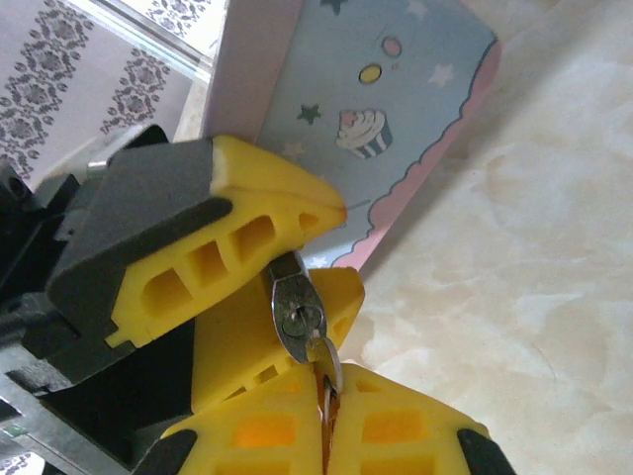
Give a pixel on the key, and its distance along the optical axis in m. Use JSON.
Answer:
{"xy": [327, 362], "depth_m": 0.087}

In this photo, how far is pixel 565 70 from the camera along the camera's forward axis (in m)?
0.158

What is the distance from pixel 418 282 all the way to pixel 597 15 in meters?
0.131

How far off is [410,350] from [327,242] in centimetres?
6.5

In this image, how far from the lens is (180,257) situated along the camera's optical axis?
0.082 meters

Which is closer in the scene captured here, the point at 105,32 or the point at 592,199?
the point at 592,199

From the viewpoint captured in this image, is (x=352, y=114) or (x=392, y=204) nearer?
(x=352, y=114)

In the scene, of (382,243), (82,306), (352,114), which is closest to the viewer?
(82,306)

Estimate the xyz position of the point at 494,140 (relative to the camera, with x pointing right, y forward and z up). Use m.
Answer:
(0.079, 0.174, 0.044)

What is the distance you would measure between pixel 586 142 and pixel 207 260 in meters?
0.142

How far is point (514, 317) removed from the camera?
14.3cm

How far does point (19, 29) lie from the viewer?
23.18 inches

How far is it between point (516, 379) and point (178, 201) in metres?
0.127

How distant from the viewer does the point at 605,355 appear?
0.389 feet

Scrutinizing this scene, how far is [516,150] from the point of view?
0.163 metres

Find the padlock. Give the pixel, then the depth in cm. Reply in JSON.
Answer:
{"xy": [295, 317], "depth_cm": 9.5}

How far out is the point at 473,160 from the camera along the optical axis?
0.586 ft

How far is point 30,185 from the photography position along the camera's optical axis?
59.9 cm

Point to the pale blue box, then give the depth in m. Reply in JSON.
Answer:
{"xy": [386, 109], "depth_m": 0.118}

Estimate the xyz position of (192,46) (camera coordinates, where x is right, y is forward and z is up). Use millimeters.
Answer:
(-231, 704, 351)
